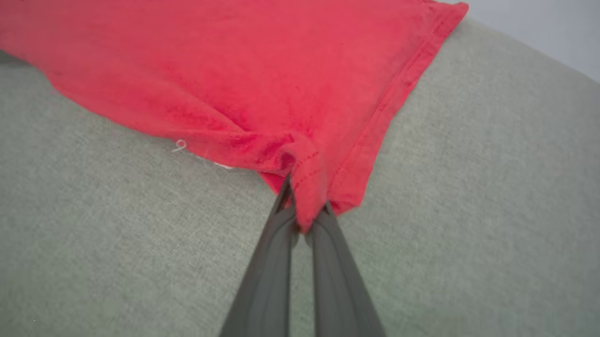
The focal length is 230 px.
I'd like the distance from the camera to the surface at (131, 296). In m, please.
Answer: About 0.131 m
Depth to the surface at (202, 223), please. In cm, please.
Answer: About 14.3 cm
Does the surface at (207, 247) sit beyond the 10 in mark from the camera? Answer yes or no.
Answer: No
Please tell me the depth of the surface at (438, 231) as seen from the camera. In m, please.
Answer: About 0.150 m
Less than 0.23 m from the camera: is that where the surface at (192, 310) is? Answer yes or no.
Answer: Yes
